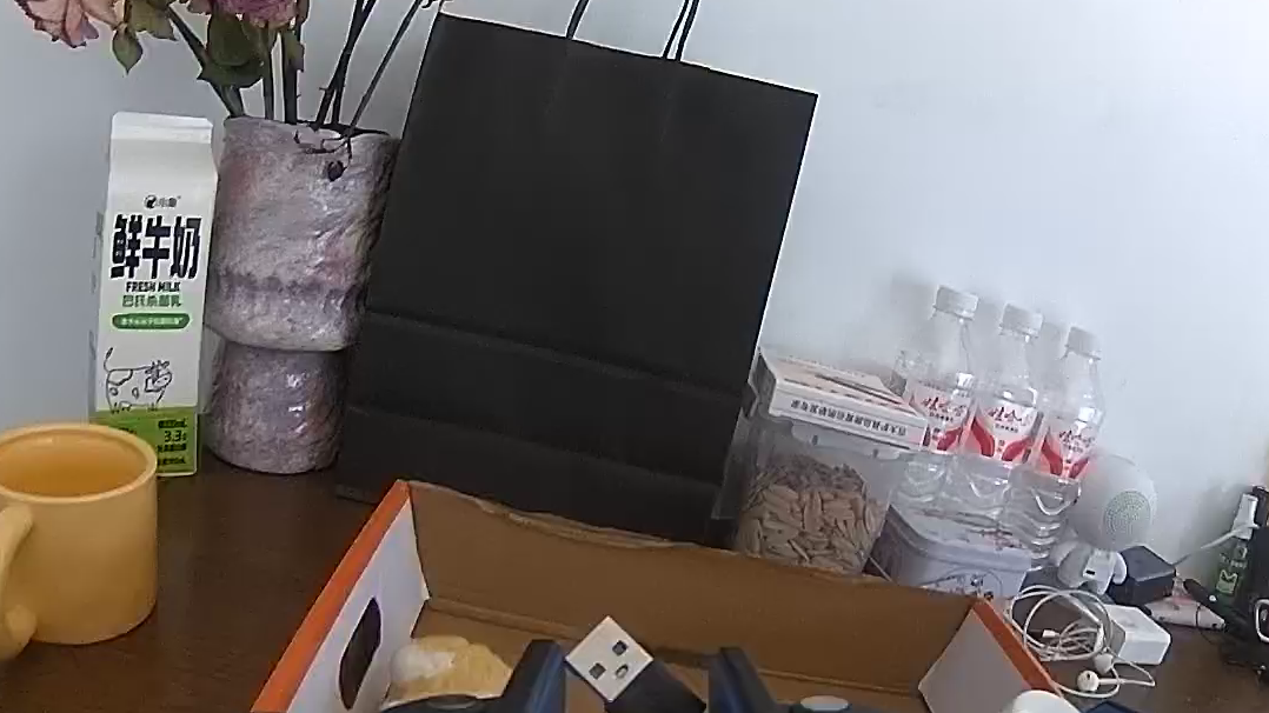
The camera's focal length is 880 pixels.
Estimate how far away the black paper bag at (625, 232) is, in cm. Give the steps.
Actual size ~ 24.5 cm
Edge pixels: (393, 177), (772, 268)
Apparent size = sqrt((772 - 393)**2 + (268 - 177)**2) = 390 px
Depth = focal length * actual size / apparent size = 880 * 24.5 / 390 = 55.3 cm
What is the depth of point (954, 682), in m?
0.46
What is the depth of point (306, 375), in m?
0.56
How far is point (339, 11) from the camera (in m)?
0.57
